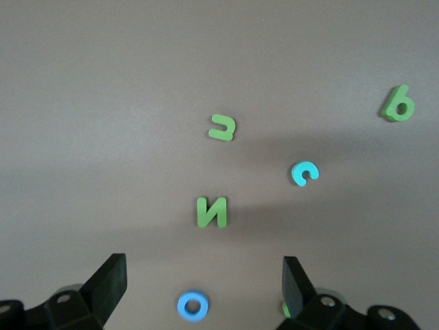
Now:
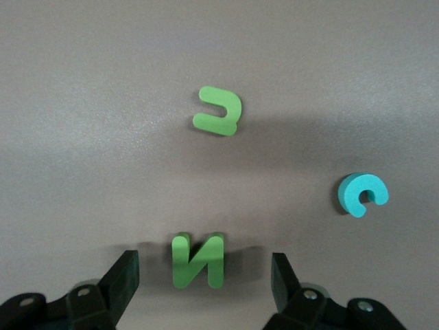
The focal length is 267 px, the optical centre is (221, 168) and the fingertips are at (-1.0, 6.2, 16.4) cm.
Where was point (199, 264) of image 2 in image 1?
[212, 214]
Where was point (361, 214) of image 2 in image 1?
[303, 184]
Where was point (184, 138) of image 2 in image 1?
[204, 142]
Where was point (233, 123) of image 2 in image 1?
[231, 134]
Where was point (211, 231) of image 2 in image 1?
[219, 195]
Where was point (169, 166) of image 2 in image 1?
[194, 158]
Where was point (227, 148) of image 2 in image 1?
[228, 148]
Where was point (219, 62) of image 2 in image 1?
[223, 100]
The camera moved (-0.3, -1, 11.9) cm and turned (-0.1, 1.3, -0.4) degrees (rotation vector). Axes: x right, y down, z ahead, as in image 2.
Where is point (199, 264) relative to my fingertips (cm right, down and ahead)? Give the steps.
Match in image 1: (212, 214)
Lens distortion: small
Without the rotation = (212, 214) rotated by (0.1, -1.3, 0.4) degrees = (206, 213)
Disparity in y = 213 - 264 = -51 px
Pixels from centre = 213 - 168 = 45 px
Depth = (focal length * move down - pixels from centre * move ahead) / disparity = (267 * (-1) - 45 * 11.9) / (-51) = (-267 - 535.5) / (-51) = -802.5 / (-51) = 15.7 cm
Right of the camera = (x - centre x) * depth / focal length = (199 - 221) * 15.7 / 267 = -1.3 cm
Down from the camera = (y - centre y) * depth / focal length = (264 - 168) * 15.7 / 267 = 5.6 cm
Offset = (right, down, depth) - fingertips = (-1.3, 5.6, 15.7) - (-1.0, 6.2, 16.4) = (-0.3, -0.6, -0.7) cm
If I closed now, would that point be between the fingertips? yes
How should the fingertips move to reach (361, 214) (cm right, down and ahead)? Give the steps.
Match in image 1: (303, 184)
Lens distortion: small
Without the rotation = (303, 184) rotated by (0.1, -1.3, 0.4) degrees = (296, 184)
Disparity in x = 296 - 361 = -65 px
Pixels from centre = 296 - 221 = 75 px
Depth = (focal length * move right - pixels from centre * move ahead) / disparity = (267 * (-0.3) - 75 * 11.9) / (-65) = (-80.1 - 892.5) / (-65) = -972.6 / (-65) = 15.0 cm
Right of the camera = (x - centre x) * depth / focal length = (361 - 221) * 15.0 / 267 = 7.9 cm
Down from the camera = (y - centre y) * depth / focal length = (214 - 168) * 15.0 / 267 = 2.6 cm
Offset = (right, down, depth) - fingertips = (7.9, 2.6, 15.0) - (-1.0, 6.2, 16.4) = (8.9, -3.6, -1.4) cm
If I closed now, would that point be between the fingertips? no
